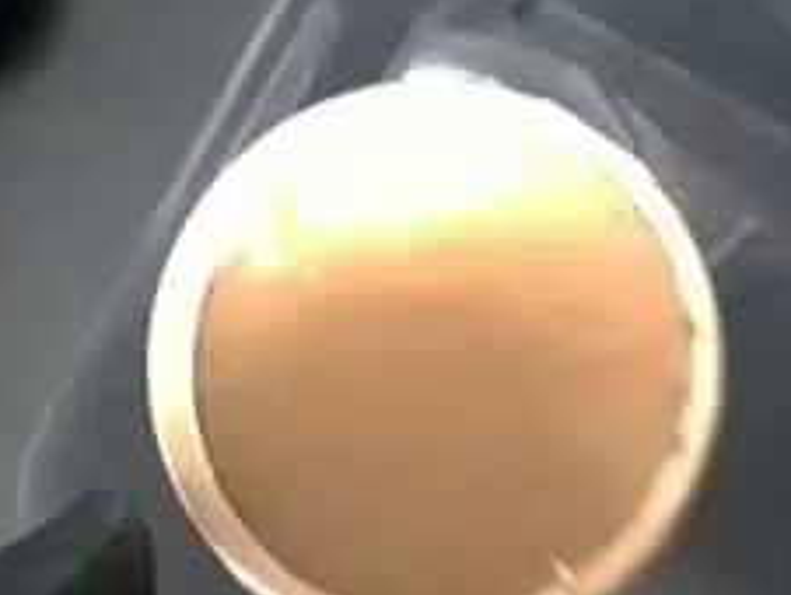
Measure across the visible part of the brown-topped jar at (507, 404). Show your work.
Actual span ≈ 5.9 cm
Edges: (177, 239), (690, 495)
Span in the image = √((690 − 177)² + (495 − 239)²) = 573 px
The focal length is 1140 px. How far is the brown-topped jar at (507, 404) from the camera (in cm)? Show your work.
Distance = focal length × actual span ÷ span in the image = 1140 × 5.9 ÷ 573 = 11.7 cm
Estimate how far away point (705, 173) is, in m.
0.235
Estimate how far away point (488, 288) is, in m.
0.117
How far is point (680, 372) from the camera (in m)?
0.117
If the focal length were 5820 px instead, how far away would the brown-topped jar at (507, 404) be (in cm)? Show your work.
Distance = focal length × actual span ÷ span in the image = 5820 × 5.9 ÷ 573 = 59.9 cm
